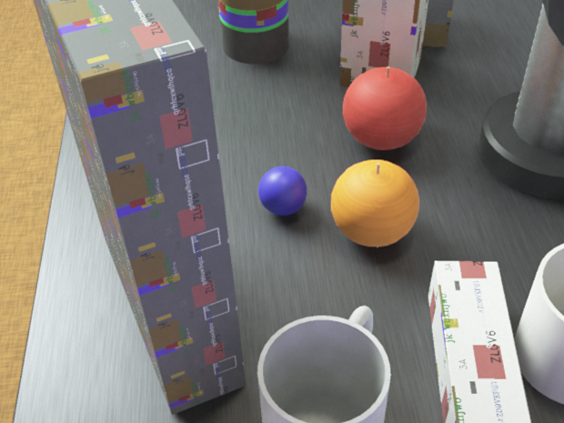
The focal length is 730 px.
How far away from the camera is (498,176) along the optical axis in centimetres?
67.1

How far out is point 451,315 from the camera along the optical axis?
517 mm

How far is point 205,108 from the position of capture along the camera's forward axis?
1.154 ft

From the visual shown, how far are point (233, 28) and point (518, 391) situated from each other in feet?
1.623

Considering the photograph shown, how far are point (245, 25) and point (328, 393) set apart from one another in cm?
43.0

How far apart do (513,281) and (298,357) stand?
0.213 m

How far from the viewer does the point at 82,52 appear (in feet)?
1.081

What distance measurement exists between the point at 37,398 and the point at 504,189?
433 mm

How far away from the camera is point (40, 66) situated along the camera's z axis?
6.326 ft

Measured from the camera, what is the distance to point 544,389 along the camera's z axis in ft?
1.695

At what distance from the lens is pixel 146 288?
0.418 metres

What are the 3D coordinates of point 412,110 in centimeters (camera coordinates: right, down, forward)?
(11.8, -9.1, 66.6)

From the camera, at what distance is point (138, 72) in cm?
32.4

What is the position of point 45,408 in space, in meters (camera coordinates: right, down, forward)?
(-0.170, 0.141, 0.524)
